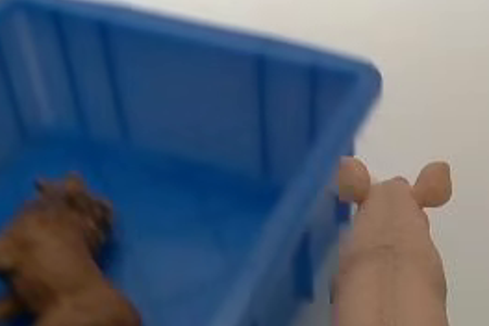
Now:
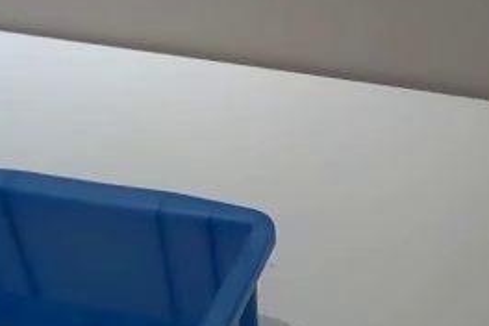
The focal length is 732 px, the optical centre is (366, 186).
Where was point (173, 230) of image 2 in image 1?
[273, 77]
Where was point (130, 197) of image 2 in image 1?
[231, 39]
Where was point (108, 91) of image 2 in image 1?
out of view
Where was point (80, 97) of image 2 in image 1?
out of view
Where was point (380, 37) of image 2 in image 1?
out of view
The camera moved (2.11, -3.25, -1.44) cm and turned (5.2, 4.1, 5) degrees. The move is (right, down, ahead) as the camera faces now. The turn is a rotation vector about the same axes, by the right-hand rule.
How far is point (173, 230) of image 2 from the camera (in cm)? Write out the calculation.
In image 1: (273, 77)
Lens distortion: small
With the camera's turn undone = (273, 77) rotated by (-5.2, -4.1, -5) degrees = (214, 154)
Disparity in y = 154 - 230 = -76 px
Pixels from centre = 154 - 186 = -32 px
Depth = (focal length * move down - pixels from centre * move ahead) / disparity = (732 * (-3.25) - (-32) * (-1.44)) / (-76) = (-2379 - 46.08) / (-76) = -2425.08 / (-76) = 31.9 cm
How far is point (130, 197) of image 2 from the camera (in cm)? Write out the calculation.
In image 1: (231, 39)
Lens distortion: small
With the camera's turn undone = (231, 39) rotated by (-5.2, -4.1, -5) degrees = (169, 120)
Disparity in y = 120 - 197 = -77 px
Pixels from centre = 120 - 186 = -66 px
Depth = (focal length * move down - pixels from centre * move ahead) / disparity = (732 * (-3.25) - (-66) * (-1.44)) / (-77) = (-2379 - 95.04) / (-77) = -2474.04 / (-77) = 32.1 cm
